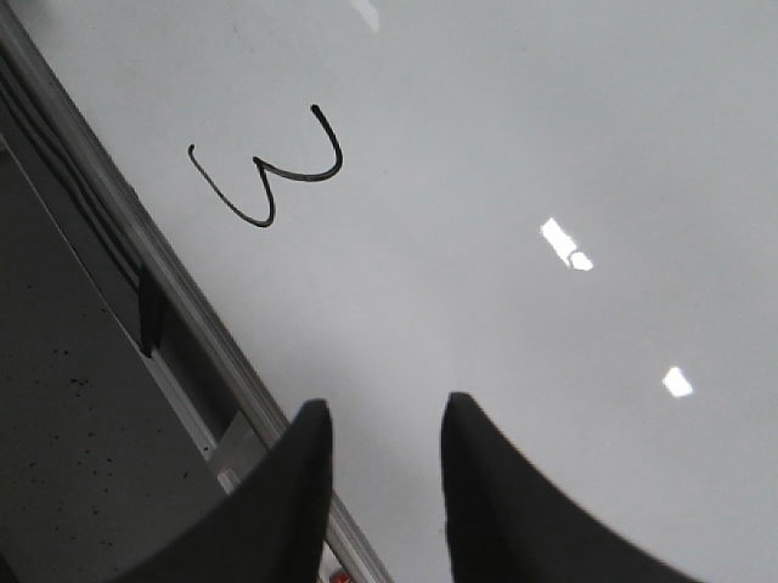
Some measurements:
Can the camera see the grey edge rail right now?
Yes.
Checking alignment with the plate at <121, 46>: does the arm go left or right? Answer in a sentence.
I don't see any plate in this image.
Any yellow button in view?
No.
